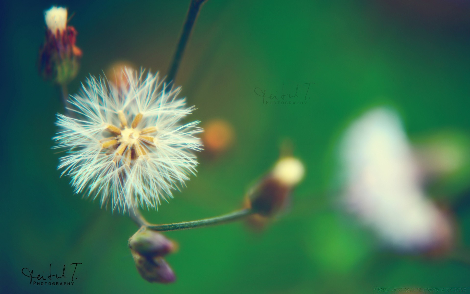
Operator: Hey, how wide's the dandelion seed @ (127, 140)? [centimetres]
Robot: 1.4 cm
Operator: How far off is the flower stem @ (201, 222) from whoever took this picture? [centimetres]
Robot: 3.1 cm
